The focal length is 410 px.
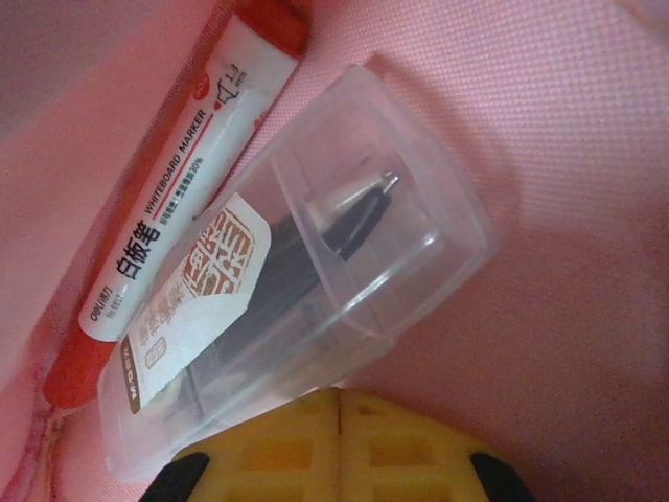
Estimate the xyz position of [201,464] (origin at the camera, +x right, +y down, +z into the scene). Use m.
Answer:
(-0.020, 0.031, 0.061)

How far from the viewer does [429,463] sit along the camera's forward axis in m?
0.065

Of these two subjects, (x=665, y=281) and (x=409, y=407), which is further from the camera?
(x=409, y=407)

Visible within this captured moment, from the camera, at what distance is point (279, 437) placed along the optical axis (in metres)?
0.069

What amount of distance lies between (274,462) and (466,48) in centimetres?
7.2

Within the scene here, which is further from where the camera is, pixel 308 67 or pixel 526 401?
pixel 308 67

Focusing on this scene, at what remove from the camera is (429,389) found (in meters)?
0.073

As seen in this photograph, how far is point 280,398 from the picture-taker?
0.085 meters

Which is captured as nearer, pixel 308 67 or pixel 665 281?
pixel 665 281

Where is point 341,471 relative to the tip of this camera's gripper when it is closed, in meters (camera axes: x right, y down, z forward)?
(0.000, -0.004, -0.034)

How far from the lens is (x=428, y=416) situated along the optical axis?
0.074m

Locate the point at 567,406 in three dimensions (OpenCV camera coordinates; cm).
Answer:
(3.5, 2.3, 6.1)

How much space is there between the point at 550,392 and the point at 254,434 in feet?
0.156

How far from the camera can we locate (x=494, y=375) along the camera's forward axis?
0.067m

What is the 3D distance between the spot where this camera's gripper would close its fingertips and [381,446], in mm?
25

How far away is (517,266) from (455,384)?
23mm

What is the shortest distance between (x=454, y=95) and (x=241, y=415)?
0.074 metres

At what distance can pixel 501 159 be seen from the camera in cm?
6.2

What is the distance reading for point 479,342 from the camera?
0.068 m

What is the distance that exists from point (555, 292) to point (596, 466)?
1.03 inches

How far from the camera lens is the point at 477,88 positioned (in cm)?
6.3

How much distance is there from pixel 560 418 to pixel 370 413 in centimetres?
3.2

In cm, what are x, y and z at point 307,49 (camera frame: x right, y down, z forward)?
(-0.6, -4.2, 8.4)

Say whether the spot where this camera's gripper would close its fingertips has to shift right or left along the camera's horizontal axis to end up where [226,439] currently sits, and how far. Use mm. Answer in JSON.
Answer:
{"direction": "left", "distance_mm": 18}
